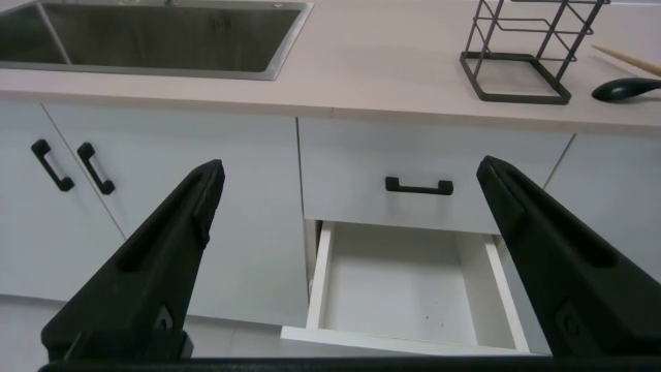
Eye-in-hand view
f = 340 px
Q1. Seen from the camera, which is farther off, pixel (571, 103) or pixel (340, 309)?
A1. Pixel (340, 309).

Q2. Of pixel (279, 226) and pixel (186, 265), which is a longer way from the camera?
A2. Pixel (279, 226).

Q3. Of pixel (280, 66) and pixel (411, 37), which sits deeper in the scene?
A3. Pixel (411, 37).

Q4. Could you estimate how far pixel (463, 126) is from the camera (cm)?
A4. 44.4 cm.

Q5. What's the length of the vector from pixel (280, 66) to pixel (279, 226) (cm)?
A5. 27.2 cm.

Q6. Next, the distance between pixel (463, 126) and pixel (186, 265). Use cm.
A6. 42.5 cm.

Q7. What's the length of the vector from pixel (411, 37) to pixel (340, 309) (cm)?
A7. 53.6 cm.

